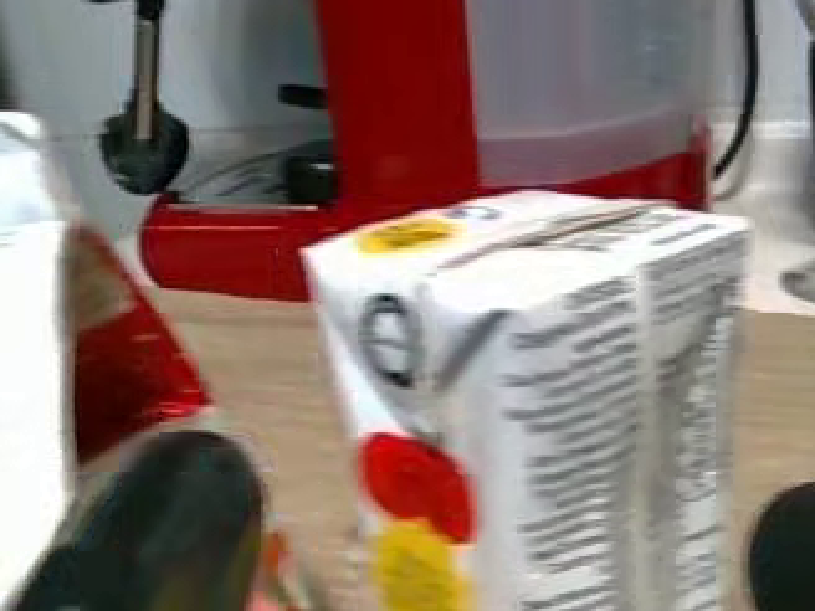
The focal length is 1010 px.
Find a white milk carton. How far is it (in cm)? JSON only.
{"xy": [532, 343], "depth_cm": 10.3}
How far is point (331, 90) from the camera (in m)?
0.402
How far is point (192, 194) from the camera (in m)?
0.497
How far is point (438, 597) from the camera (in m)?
0.126
